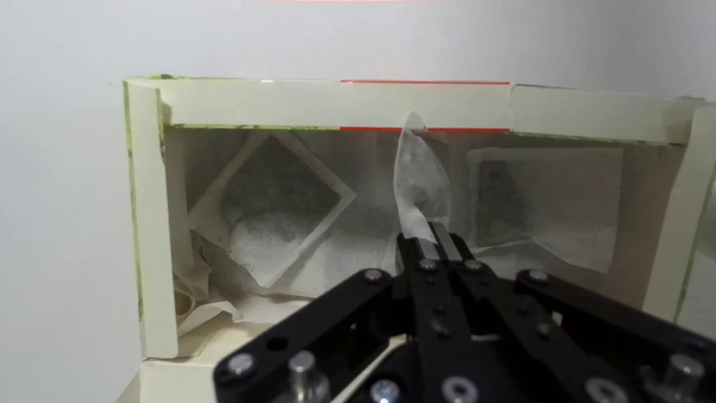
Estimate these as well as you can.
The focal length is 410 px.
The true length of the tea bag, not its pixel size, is 5.0 centimeters.
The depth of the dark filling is 22.2 centimeters.
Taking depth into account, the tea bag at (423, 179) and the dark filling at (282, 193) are 8.4 centimeters apart.
